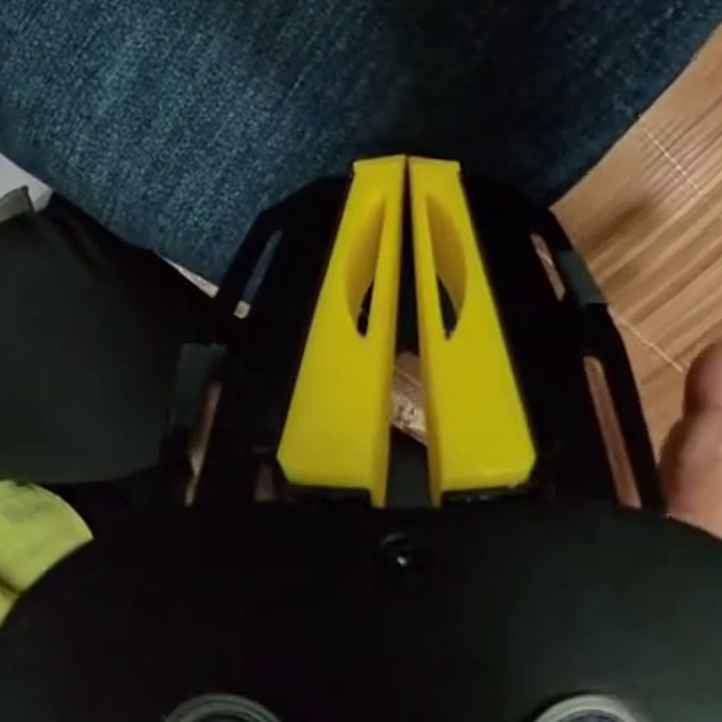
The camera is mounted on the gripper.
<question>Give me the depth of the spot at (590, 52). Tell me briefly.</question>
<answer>The depth is 0.115 m.</answer>
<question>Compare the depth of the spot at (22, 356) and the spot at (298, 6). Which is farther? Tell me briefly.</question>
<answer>The spot at (22, 356) sits farther back.</answer>
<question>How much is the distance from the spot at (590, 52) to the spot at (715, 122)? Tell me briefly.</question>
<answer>My estimate is 0.127 m.</answer>
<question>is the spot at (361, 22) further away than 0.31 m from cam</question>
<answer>No</answer>
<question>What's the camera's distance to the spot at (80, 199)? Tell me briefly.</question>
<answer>It's 0.205 m away.</answer>
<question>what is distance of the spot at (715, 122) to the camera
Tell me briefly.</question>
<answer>Its depth is about 0.182 m.</answer>
